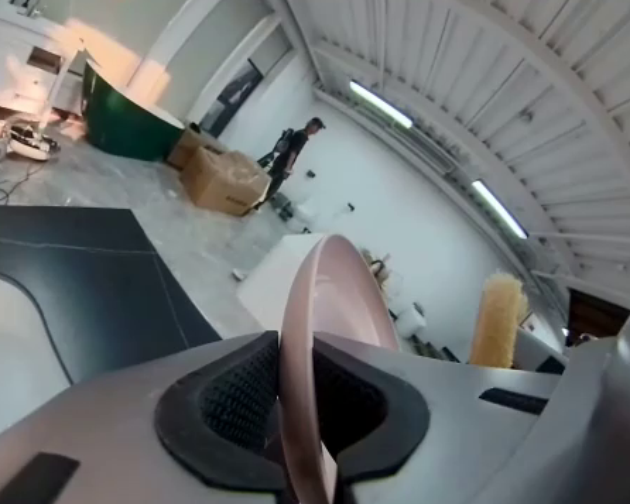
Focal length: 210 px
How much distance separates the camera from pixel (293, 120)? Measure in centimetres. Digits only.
418.7
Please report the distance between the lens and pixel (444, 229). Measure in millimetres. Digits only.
4016
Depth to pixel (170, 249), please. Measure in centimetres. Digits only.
127.0
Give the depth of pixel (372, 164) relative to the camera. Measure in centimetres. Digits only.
411.0
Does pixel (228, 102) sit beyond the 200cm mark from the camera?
Yes
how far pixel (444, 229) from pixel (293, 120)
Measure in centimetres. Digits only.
389.0
